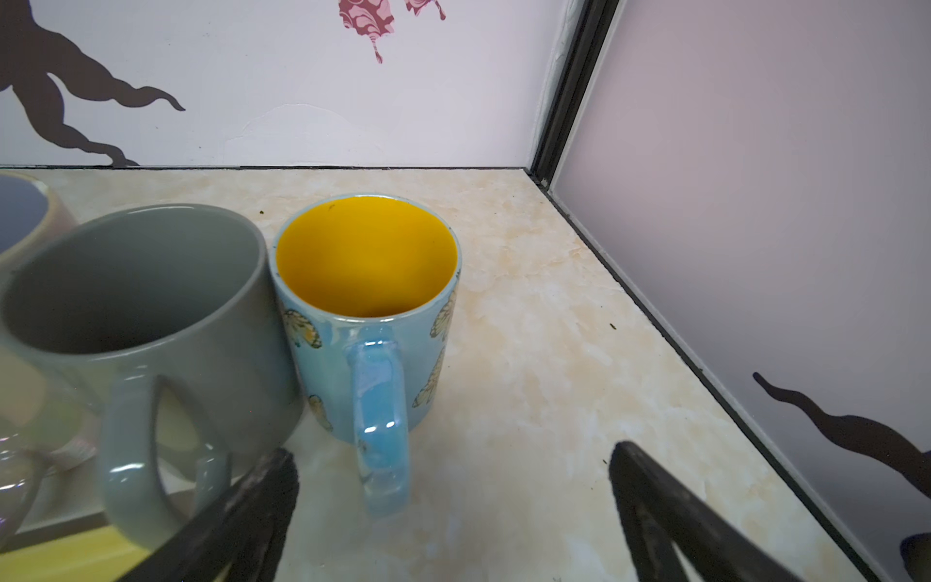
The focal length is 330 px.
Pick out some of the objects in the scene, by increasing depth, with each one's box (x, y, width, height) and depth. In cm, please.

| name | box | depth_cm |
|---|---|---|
| gray mug | [0, 204, 303, 345] | 12.4 |
| yellow object | [276, 195, 182, 123] | 19.4 |
| light blue mug | [270, 194, 192, 322] | 20.3 |

